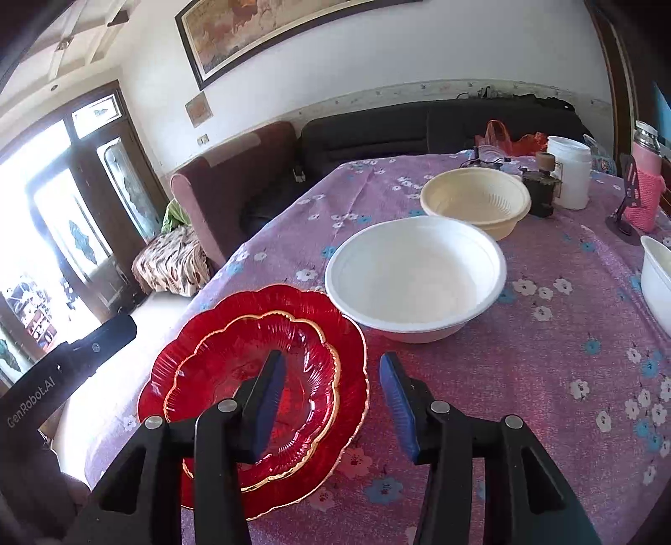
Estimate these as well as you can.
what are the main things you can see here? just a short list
red plates, bowls, a tablecloth, a sofa, a door, a framed picture

Is the larger red plate near (352, 361) farther from the camera than the white bowl near (415, 277), or is it the other way around? Return JSON.
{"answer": "white bowl"}

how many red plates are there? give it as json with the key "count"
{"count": 2}

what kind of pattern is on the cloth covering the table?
small white and blue flowers

Looking at this photo, is point (168, 228) or the red plastic bag near (508, 141) farther from where the picture was taken? Return JSON.
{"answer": "point (168, 228)"}

